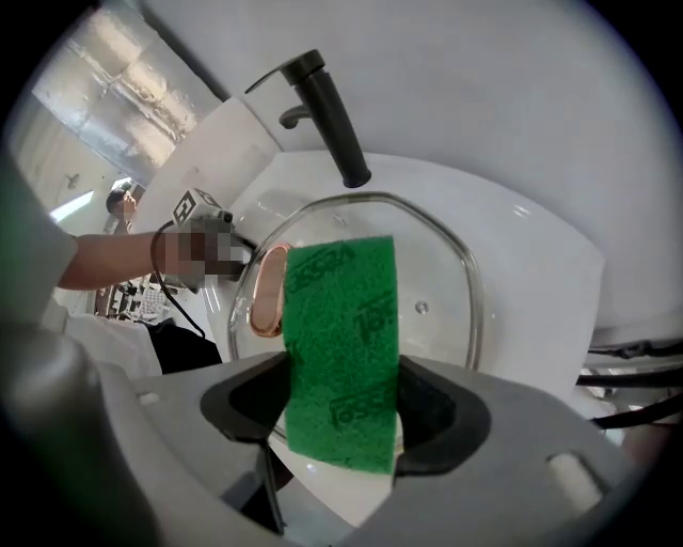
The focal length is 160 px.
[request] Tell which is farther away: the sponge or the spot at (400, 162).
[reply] spot at (400, 162)
